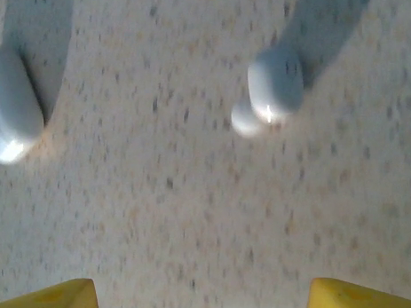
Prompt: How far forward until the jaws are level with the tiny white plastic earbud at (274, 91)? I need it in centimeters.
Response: 2.8cm in the pointing direction.

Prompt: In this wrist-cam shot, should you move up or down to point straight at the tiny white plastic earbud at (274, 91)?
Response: Go up to aim at the tiny white plastic earbud at (274, 91).

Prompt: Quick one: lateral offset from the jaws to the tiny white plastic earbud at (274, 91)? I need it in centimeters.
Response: Roughly 2.0cm right for the tiny white plastic earbud at (274, 91).

